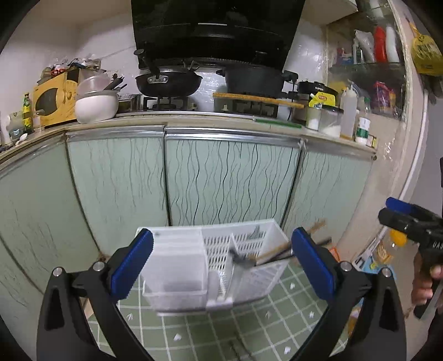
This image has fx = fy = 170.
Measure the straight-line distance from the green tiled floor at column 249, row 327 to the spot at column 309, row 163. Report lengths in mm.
Estimated: 525 mm.
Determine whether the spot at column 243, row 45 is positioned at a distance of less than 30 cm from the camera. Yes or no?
no
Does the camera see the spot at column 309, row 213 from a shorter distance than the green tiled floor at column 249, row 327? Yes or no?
no
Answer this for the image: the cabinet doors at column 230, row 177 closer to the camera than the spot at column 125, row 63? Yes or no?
yes
